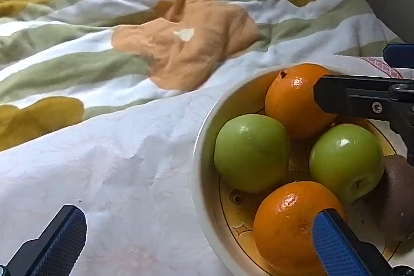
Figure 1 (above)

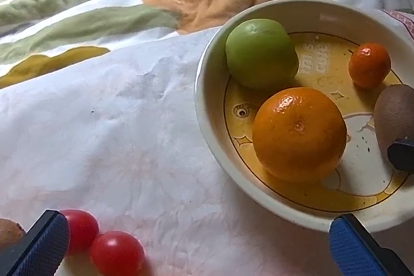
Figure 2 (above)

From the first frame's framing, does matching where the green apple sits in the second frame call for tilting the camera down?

Yes

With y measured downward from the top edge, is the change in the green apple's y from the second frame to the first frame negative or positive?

Positive

